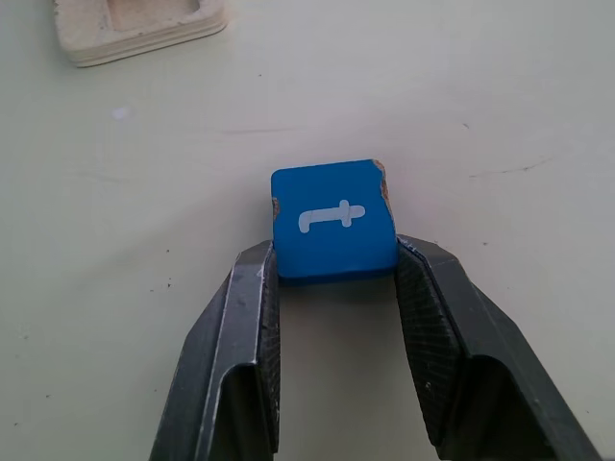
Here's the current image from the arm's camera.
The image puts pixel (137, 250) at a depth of 4 inches.
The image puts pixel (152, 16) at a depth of 6 inches.
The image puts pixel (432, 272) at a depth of 3 inches.
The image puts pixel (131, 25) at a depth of 6 inches.
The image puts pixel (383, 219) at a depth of 4 inches.
